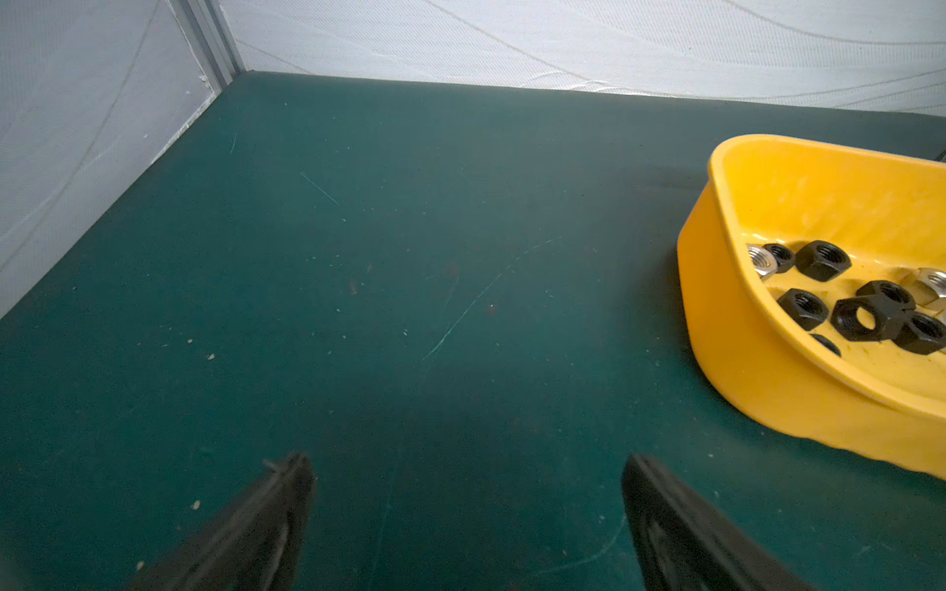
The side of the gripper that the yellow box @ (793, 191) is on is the right.
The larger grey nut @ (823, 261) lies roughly 26 centimetres from the fingertips.
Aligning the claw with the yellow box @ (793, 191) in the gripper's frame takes 21 centimetres to the right and 4 centimetres up.
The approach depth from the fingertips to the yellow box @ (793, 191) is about 15 centimetres.
